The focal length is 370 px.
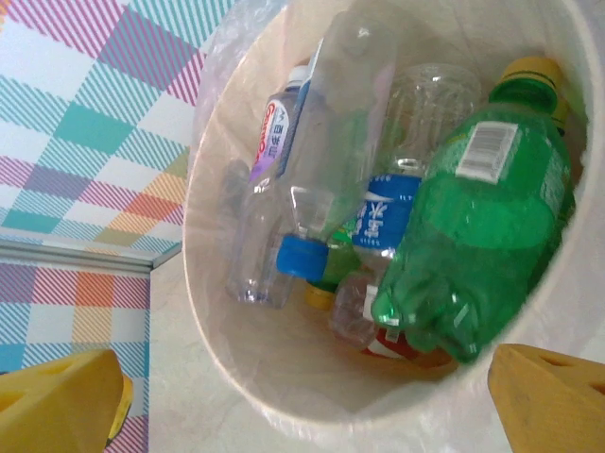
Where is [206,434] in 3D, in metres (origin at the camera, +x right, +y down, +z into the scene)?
(-0.172, 0.390, 0.694)

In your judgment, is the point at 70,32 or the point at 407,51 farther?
the point at 70,32

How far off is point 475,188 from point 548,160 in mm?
33

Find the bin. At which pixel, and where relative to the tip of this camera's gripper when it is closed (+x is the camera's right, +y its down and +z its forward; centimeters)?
(236, 377), offset (-3.7, 5.2, 12.1)

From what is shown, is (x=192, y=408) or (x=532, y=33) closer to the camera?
(x=532, y=33)

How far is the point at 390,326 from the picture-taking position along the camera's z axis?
158 millimetres

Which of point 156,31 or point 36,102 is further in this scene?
point 36,102

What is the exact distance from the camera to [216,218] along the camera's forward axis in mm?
307

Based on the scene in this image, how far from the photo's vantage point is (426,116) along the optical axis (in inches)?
8.62

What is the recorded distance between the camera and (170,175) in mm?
686

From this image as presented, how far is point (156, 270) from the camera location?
977 millimetres

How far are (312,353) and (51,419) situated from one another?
211mm

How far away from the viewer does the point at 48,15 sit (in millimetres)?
391

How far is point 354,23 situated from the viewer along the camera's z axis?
9.35 inches

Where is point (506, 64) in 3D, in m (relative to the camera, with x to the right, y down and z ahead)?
(0.135, -0.106, 0.238)

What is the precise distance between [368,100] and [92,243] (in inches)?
33.89

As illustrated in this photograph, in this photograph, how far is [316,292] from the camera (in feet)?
0.999

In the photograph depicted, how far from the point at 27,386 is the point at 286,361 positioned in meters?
0.188
